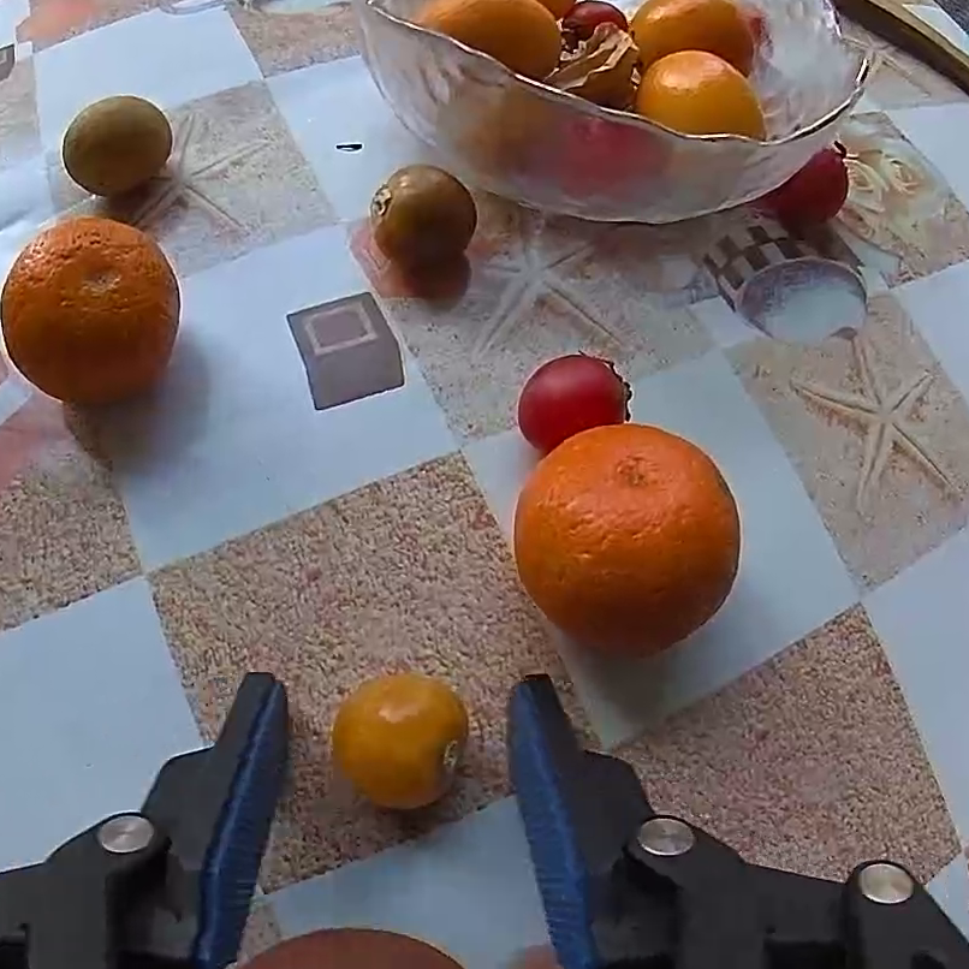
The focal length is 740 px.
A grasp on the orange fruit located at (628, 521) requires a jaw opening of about 3.7cm.
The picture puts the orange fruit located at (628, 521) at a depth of 10.7cm.
